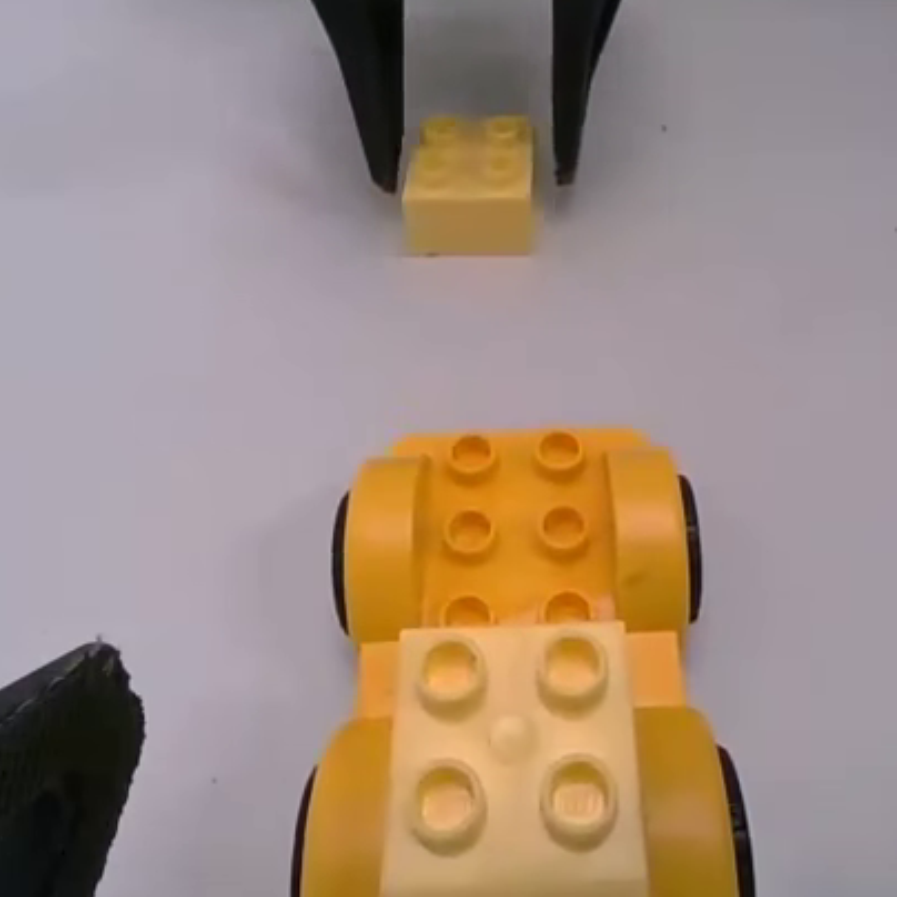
Input: How big is the sideways gap from the hand to the pale yellow block at (509, 775), and which way?
Output: 5 millimeters to the left
Input: In the image, to point at the pale yellow block at (509, 775), up or down for the end effector?
Output: Down
Input: Determine the axial distance between the fingertips and the pale yellow block at (509, 775).
Output: ~6 millimeters
